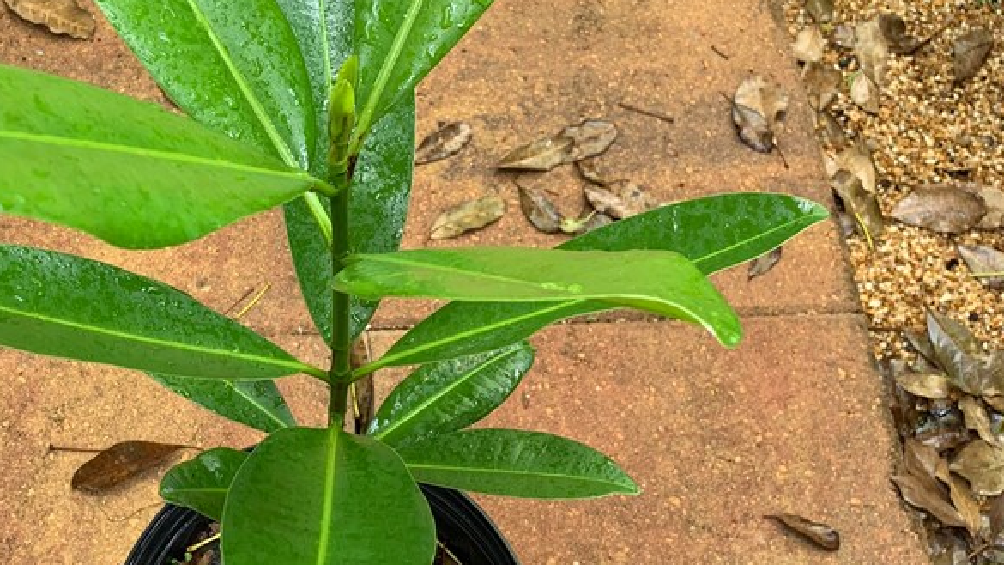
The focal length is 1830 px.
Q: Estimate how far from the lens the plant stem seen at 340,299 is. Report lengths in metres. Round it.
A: Roughly 0.79 m.
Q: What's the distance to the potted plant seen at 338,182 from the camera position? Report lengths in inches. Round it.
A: Roughly 28 in.
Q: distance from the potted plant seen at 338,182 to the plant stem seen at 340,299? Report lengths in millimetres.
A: Roughly 79 mm.
